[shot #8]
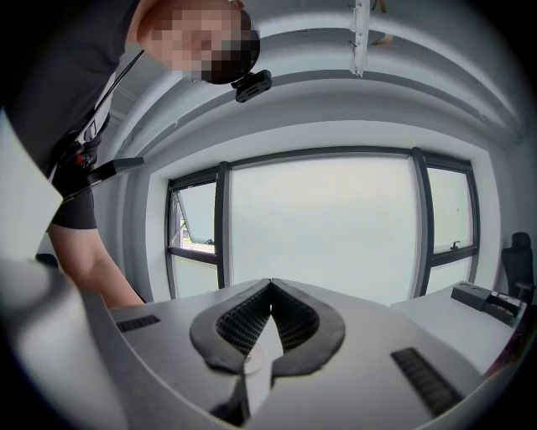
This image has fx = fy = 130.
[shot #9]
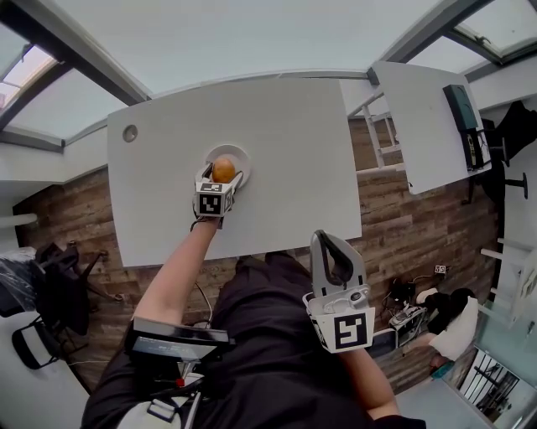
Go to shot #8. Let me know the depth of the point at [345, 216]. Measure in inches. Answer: 32.7 inches
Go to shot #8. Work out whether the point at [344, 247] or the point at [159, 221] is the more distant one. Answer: The point at [159, 221]
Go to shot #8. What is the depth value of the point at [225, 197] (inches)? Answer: 41.6 inches
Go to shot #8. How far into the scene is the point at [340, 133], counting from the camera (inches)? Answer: 25.5 inches
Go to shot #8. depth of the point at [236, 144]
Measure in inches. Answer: 31.4 inches
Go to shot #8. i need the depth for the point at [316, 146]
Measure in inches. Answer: 32.4 inches
